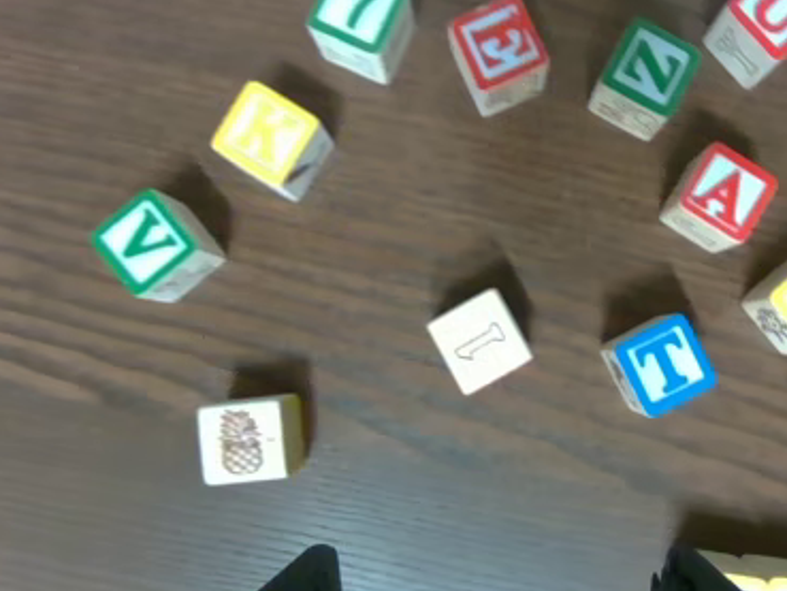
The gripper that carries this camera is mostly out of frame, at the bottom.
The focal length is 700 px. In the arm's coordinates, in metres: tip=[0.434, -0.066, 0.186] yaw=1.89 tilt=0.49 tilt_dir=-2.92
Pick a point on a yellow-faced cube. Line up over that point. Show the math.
Yellow-faced cube: pixel (271, 139)
Going straight down, the gripper lands at: (465, 440)
Error right in the image ≈ -0.073 m
Error up in the image ≈ 0.114 m
Image right, in the arm's axes = (cos(yaw), sin(yaw)) = (cos(1.89), sin(1.89)) = (-0.314, 0.949)
Image up, in the arm's axes = (-sin(yaw), cos(yaw)) = (-0.949, -0.314)
Move = error right * image right + error up * image up = -0.073 * (-0.314, 0.949) + 0.114 * (-0.949, -0.314) = (-0.085, -0.105) m
New position = tip + move = (0.434, -0.066) + (-0.085, -0.105) = (0.349, -0.171) m
Distance to move = sqrt((-0.085)^2 + (-0.105)^2) = 0.135 m
Lined up already (within 0.02 m)? 0.135 >= 0.02, so no
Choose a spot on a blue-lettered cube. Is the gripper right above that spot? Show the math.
Blue-lettered cube: pixel (662, 370)
Going straight down, the gripper lands at: (465, 440)
Error right in the image ≈ 0.073 m
Error up in the image ≈ 0.030 m
Image right, in the arm's axes = (cos(yaw), sin(yaw)) = (cos(1.89), sin(1.89)) = (-0.314, 0.949)
Image up, in the arm's axes = (-sin(yaw), cos(yaw)) = (-0.949, -0.314)
Move = error right * image right + error up * image up = 0.073 * (-0.314, 0.949) + 0.030 * (-0.949, -0.314) = (-0.051, 0.060) m
New position = tip + move = (0.434, -0.066) + (-0.051, 0.060) = (0.383, -0.006) m
Distance to move = sqrt((-0.051)^2 + 0.060^2) = 0.079 m
Lined up (within 0.02 m)? 0.079 >= 0.02, so no
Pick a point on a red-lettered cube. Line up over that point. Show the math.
Red-lettered cube: pixel (495, 39)
Going straight down, the gripper lands at: (465, 440)
Error right in the image ≈ 0.010 m
Error up in the image ≈ 0.154 m
Image right, in the arm's axes = (cos(yaw), sin(yaw)) = (cos(1.89), sin(1.89)) = (-0.314, 0.949)
Image up, in the arm's axes = (-sin(yaw), cos(yaw)) = (-0.949, -0.314)
Move = error right * image right + error up * image up = 0.010 * (-0.314, 0.949) + 0.154 * (-0.949, -0.314) = (-0.149, -0.039) m
New position = tip + move = (0.434, -0.066) + (-0.149, -0.039) = (0.285, -0.105) m
Distance to move = sqrt((-0.149)^2 + (-0.039)^2) = 0.154 m
Lined up already (within 0.02 m)? 0.154 >= 0.02, so no
